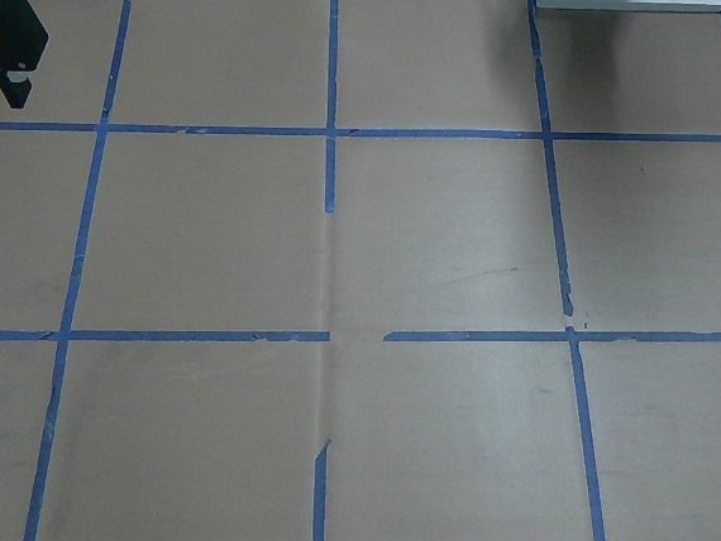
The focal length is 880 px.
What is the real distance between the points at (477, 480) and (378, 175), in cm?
33.3
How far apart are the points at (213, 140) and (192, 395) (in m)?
0.281
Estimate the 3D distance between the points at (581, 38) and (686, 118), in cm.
15.6
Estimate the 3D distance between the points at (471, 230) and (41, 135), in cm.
47.3
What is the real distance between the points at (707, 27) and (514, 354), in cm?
50.2
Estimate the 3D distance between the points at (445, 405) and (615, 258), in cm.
23.6
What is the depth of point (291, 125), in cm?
97.3
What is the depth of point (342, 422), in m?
0.811
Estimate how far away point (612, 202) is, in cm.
94.3
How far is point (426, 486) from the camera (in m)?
0.788
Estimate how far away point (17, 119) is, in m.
0.953
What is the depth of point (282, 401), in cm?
82.4
